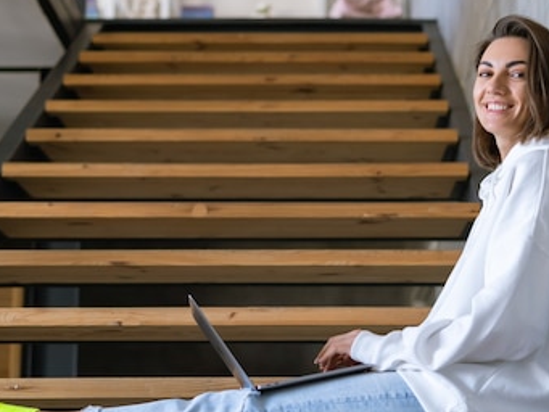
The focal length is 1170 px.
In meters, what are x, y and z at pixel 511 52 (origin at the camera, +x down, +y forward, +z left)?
(-0.25, 1.90, -0.39)

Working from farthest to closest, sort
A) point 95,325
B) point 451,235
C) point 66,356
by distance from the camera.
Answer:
point 66,356 > point 451,235 > point 95,325

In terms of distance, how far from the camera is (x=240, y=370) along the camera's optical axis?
68.0 inches

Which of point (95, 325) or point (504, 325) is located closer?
point (504, 325)

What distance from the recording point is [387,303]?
6.84 m

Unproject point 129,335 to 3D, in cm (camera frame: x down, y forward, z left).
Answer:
(27, 247, 30)

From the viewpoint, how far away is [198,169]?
3.17 m

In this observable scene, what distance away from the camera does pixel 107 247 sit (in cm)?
642

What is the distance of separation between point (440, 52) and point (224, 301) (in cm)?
287

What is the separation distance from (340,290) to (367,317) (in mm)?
4605

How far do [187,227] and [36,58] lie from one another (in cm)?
169

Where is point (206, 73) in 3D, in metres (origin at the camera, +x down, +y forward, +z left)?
(-0.47, 4.21, 0.24)

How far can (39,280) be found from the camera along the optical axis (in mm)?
2789

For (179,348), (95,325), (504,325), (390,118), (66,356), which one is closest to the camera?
(504,325)

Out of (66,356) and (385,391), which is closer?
(385,391)

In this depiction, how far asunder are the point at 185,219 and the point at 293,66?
1.38 meters

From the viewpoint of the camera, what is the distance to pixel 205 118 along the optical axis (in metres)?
3.71

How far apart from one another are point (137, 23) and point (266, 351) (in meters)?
2.68

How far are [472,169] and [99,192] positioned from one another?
3.45 feet

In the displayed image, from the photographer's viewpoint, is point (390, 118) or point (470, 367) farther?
point (390, 118)

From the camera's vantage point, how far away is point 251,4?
7.40 meters

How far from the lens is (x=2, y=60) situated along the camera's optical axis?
4366 mm

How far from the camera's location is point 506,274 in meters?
1.58
